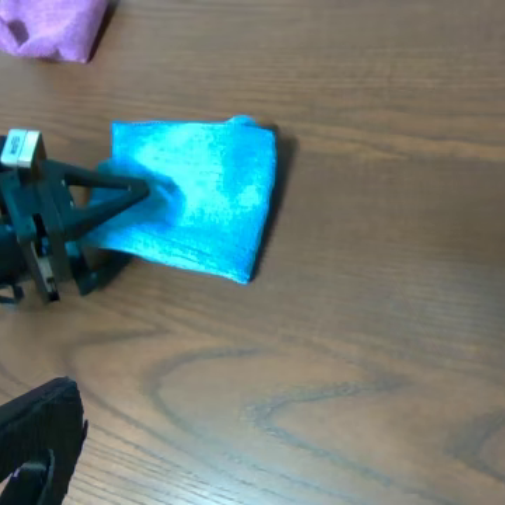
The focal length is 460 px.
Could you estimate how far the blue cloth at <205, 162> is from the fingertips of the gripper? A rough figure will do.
32 cm
